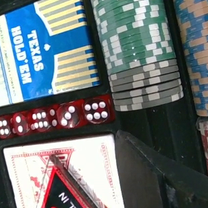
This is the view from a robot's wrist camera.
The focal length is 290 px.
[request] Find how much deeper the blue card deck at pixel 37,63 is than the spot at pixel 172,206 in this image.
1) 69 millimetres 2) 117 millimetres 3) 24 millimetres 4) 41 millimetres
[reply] 2) 117 millimetres
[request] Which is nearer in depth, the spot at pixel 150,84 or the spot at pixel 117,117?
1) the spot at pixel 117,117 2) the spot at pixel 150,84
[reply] 2) the spot at pixel 150,84
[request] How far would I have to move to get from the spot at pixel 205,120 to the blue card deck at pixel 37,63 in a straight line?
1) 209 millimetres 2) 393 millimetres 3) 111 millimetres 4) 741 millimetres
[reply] 3) 111 millimetres
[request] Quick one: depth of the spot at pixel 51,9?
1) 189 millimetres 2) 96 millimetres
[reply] 1) 189 millimetres
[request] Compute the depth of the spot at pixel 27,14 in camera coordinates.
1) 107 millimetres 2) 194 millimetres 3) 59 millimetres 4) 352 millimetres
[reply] 2) 194 millimetres
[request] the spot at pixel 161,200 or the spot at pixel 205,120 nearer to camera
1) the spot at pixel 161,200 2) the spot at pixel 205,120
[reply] 1) the spot at pixel 161,200
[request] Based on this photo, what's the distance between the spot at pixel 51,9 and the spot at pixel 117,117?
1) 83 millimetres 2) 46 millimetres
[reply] 1) 83 millimetres
